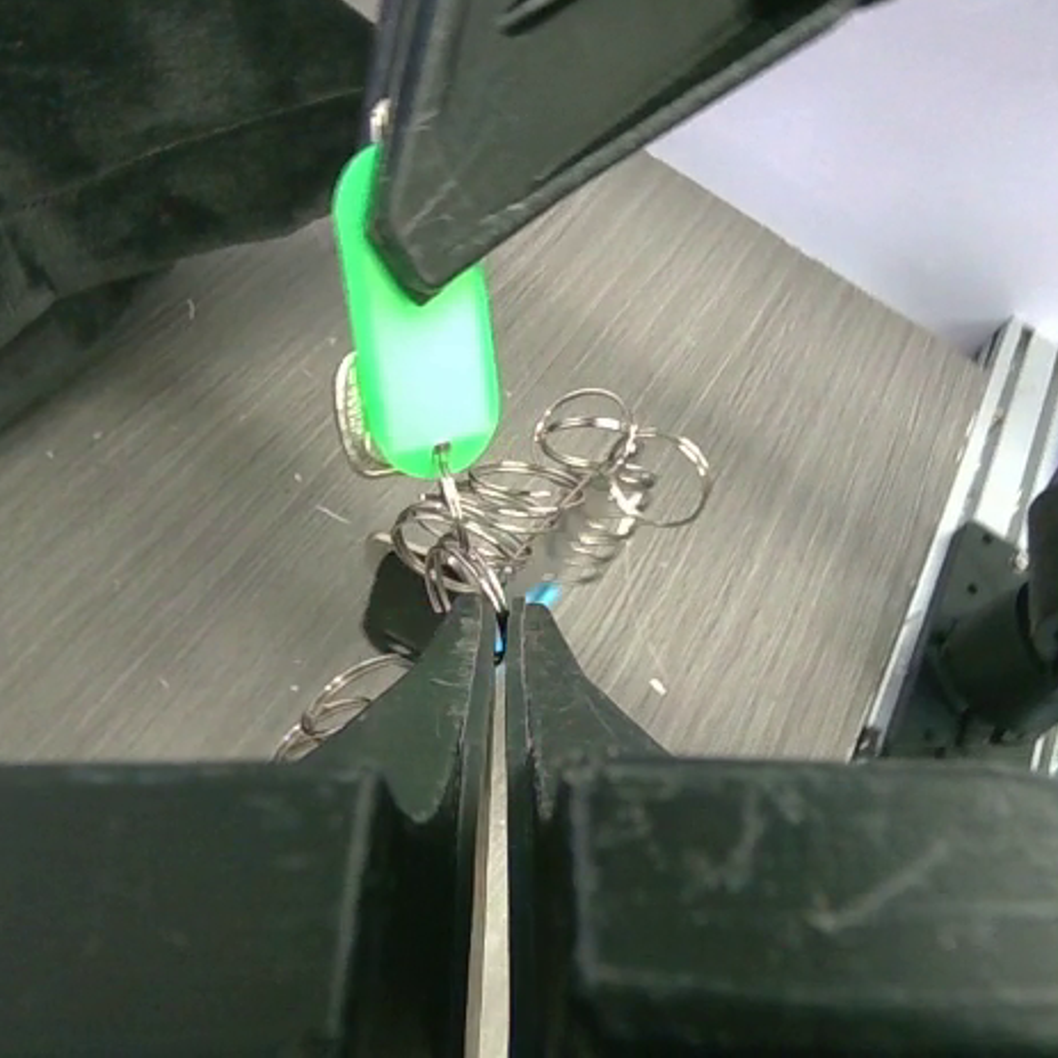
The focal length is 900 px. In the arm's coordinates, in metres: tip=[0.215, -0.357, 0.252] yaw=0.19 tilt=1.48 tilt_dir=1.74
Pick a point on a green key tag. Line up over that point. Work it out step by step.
Green key tag: pixel (423, 355)
Where the gripper would land: (352, 897)
Offset right in the picture ≈ -0.019 m, ignoring height (the point only appears right of the landing spot because of the viewpoint)
Offset up in the picture ≈ 0.022 m
Picture right, in the arm's axes = (cos(yaw), sin(yaw)) = (cos(0.19), sin(0.19)) = (0.982, 0.189)
Picture up, in the arm's axes = (-sin(yaw), cos(yaw)) = (-0.189, 0.982)
Move = offset right · picture right + offset up · picture up = -0.019 · (0.982, 0.189) + 0.022 · (-0.189, 0.982) = (-0.023, 0.018) m
New position = tip + move = (0.215, -0.357) + (-0.023, 0.018) = (0.192, -0.339) m
Distance to move = √((-0.023)² + 0.018²) = 0.029 m
Lined up before the move (within 0.02 m)? 0.029 ≥ 0.02, so no
